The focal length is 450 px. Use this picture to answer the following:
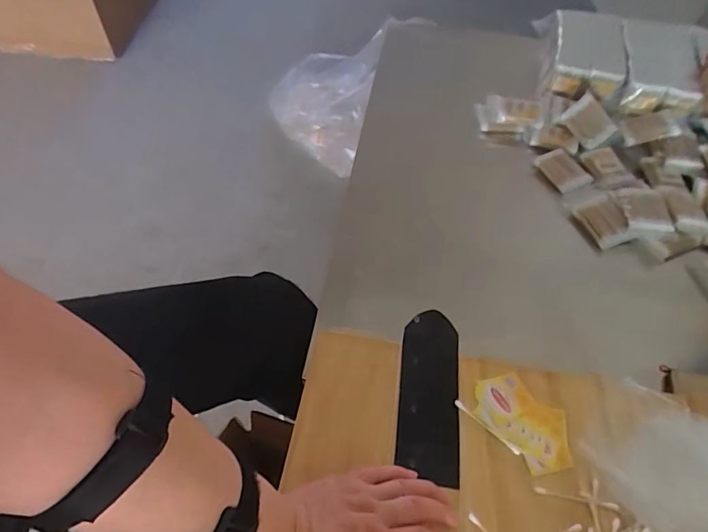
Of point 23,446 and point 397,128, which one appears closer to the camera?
point 23,446

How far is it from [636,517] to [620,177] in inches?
19.28

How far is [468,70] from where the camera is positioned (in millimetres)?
1083

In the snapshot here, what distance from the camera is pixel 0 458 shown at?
0.627ft

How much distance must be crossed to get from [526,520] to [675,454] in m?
0.16

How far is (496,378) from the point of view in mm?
474

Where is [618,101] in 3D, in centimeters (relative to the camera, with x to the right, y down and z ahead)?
(44.3, -27.5, 76.1)

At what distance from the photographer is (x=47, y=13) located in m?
1.21

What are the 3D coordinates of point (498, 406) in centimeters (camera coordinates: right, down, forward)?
(14.4, 14.0, 45.3)

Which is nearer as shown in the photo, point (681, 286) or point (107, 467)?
point (107, 467)

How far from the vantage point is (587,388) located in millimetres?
460

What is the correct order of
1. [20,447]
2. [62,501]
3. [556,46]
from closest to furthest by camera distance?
[20,447] < [62,501] < [556,46]

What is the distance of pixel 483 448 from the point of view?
17.10 inches

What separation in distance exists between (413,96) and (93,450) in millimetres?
1111

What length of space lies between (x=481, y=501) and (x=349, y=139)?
102.4cm

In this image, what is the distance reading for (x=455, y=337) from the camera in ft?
1.66

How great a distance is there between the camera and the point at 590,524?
39.8cm

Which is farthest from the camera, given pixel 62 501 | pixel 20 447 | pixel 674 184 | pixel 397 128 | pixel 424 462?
pixel 397 128

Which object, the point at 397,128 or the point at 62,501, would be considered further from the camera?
the point at 397,128

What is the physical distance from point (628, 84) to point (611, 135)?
0.299 ft

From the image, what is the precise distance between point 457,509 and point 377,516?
0.279 ft

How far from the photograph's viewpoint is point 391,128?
1.21 meters

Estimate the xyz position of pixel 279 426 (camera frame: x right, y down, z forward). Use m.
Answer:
(-0.093, 0.200, 0.565)
